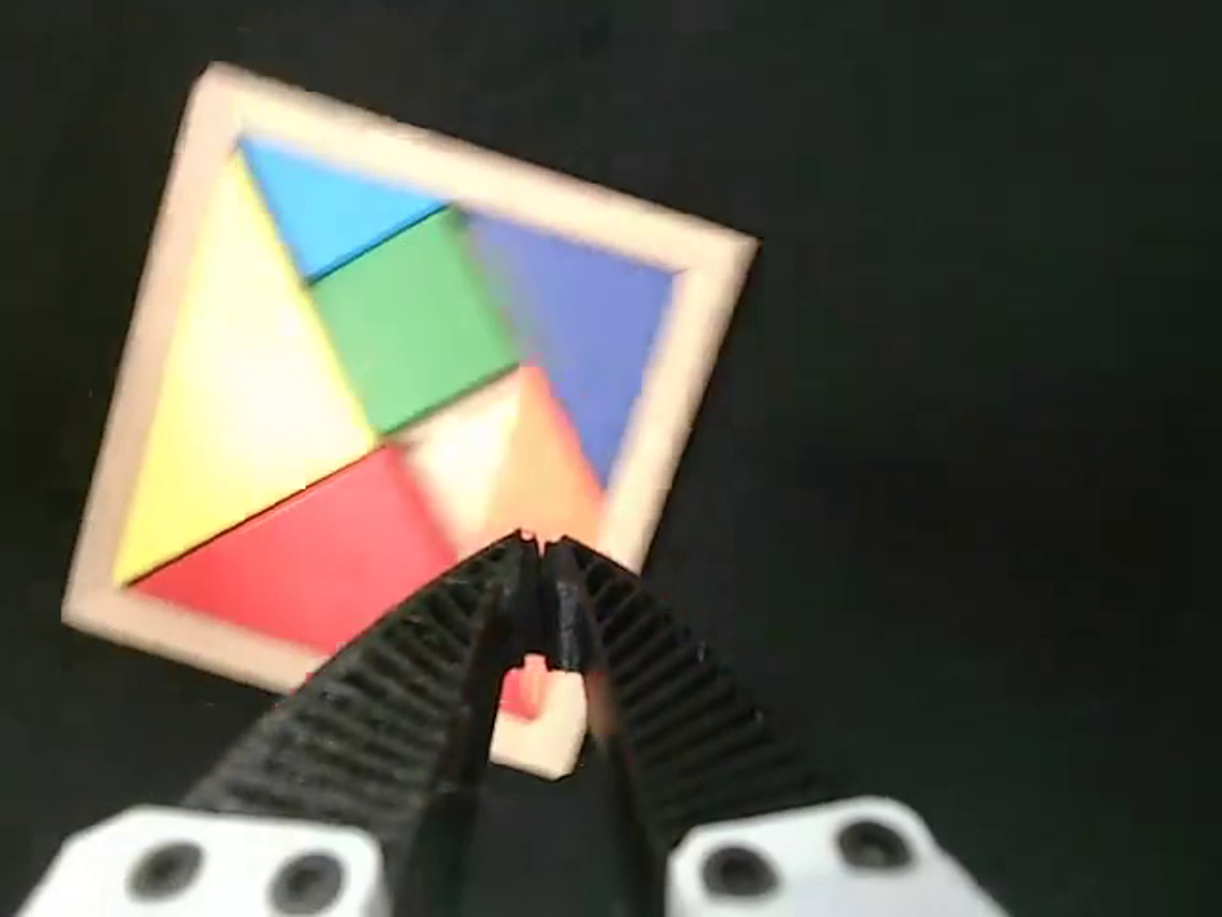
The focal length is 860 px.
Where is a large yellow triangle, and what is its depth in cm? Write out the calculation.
Position in the image: (251, 423)
Endpoints: (167, 365), (361, 414)
Apparent span = √((361 - 167)² + (414 - 365)²) = 200 px
True span ≈ 4.4 cm
Distance from the camera = focal length × true span / apparent span = 860 × 4.4 / 200 = 18.9 cm
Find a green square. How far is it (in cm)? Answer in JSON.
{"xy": [411, 344], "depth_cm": 18.4}
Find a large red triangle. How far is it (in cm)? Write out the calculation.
Position in the image: (308, 562)
Endpoints: (222, 621), (432, 508)
Apparent span = √((432 - 222)² + (621 - 508)²) = 238 px
True span ≈ 5.4 cm
Distance from the camera = focal length × true span / apparent span = 860 × 5.4 / 238 = 19.5 cm
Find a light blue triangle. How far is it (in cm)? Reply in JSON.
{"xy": [335, 201], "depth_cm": 18.3}
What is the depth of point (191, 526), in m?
0.19
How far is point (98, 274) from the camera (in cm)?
19.0
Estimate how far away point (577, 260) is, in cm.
18.0
